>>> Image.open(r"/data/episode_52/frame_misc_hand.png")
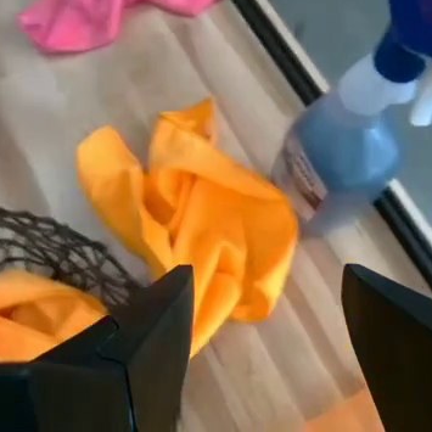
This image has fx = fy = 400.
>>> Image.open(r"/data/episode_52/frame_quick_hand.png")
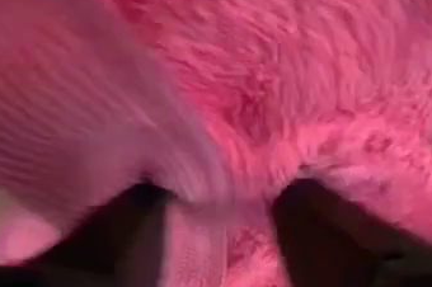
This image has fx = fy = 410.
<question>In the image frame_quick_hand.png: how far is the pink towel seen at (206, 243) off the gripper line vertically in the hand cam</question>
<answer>The pink towel seen at (206, 243) is 19 mm down.</answer>
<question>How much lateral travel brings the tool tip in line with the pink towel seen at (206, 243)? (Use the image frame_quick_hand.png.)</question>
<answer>3 mm to the left or so.</answer>
